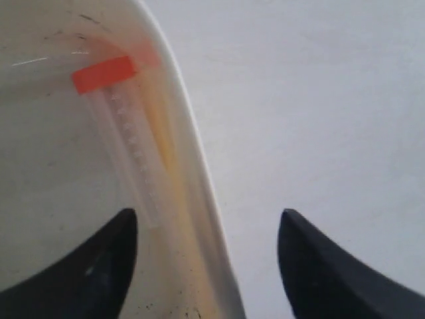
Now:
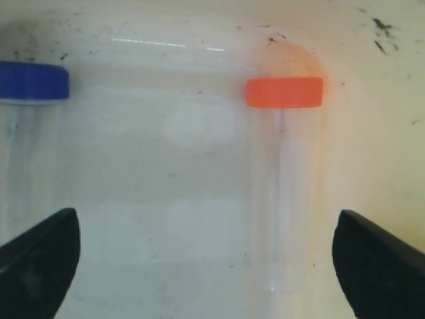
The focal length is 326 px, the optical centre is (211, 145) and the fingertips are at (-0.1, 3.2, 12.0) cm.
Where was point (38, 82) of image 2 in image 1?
out of view
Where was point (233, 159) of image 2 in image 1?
[96, 137]
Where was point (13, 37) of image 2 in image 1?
out of view
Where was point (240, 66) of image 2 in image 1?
[79, 61]
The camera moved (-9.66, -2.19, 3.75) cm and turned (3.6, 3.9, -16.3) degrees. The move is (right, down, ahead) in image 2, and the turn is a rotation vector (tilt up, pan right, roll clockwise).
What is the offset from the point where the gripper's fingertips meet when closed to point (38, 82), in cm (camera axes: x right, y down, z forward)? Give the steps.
Same point in image 1: out of view, so can't triangulate
Depth ≈ 13.4 cm
Right of the camera = (x − centre x) × depth / focal length = (38 − 211) × 13.4 / 326 = -7.1 cm
Down from the camera = (y − centre y) × depth / focal length = (82 − 145) × 13.4 / 326 = -2.6 cm
From the fingertips = (right, down, depth) − fingertips = (-7.1, -2.6, 13.4) − (-0.1, 3.2, 12.0) = (-7.0, -5.8, 1.4) cm
Between the fingers? no
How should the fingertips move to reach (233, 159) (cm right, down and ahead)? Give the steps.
Same point in image 1: (96, 137)
Lens distortion: small
Without the rotation = (96, 137) rotated by (-3.6, -3.9, 16.3) degrees = (75, 121)
Parallax in x = 75 − 233 = -158 px
Pixels from centre = 75 − 211 = -136 px
Depth = (focal length × move right − pixels from centre × move ahead) / parallax = (326 × (-9.66) − (-136) × 3.75) / (-158) = (-3149.16 − (-510)) / (-158) = -2639.16 / (-158) = 16.7 cm
Right of the camera = (x − centre x) × depth / focal length = (233 − 211) × 16.7 / 326 = 1.1 cm
Down from the camera = (y − centre y) × depth / focal length = (159 − 145) × 16.7 / 326 = 0.7 cm
From the fingertips = (right, down, depth) − fingertips = (1.1, 0.7, 16.7) − (-0.1, 3.2, 12.0) = (1.2, -2.5, 4.7) cm
Between the fingers? no
